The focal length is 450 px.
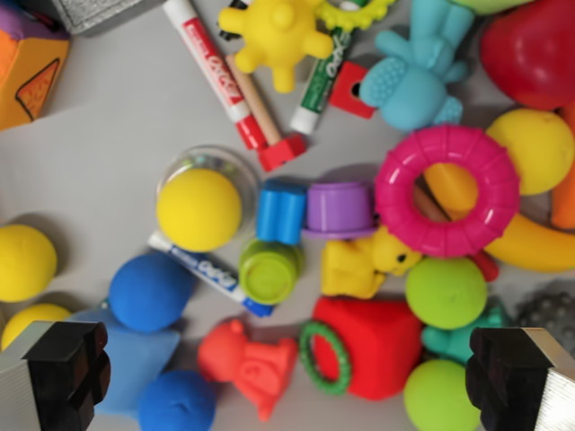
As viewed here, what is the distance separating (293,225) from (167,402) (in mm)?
167

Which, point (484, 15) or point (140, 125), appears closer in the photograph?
point (484, 15)

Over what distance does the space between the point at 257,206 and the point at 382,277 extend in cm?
12.0

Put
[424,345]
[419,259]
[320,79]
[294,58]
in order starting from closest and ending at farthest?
[294,58]
[320,79]
[419,259]
[424,345]

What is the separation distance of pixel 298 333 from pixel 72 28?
11.90 inches

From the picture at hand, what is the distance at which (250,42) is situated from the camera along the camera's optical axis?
297 mm

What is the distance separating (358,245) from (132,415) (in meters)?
0.24

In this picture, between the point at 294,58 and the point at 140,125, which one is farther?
the point at 140,125

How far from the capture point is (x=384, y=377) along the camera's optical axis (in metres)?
0.37

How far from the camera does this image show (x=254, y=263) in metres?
0.36

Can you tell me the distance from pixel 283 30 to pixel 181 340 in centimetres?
28.6

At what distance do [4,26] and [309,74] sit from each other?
0.20 meters

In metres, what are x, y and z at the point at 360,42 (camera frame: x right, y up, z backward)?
(0.050, 0.128, -0.336)

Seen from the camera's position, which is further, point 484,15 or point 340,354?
point 340,354

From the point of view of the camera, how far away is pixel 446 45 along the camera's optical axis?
0.30 m

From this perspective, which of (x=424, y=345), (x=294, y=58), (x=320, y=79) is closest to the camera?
(x=294, y=58)

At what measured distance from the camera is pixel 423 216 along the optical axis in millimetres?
331

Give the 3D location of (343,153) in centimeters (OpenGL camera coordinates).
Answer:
(4.0, 5.0, -36.3)

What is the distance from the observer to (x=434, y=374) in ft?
1.18

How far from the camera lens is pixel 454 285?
13.35 inches

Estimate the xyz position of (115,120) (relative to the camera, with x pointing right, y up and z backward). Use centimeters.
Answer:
(-14.1, 7.6, -36.2)

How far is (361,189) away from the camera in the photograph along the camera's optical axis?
33.0 centimetres

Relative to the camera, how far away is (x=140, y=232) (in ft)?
1.28
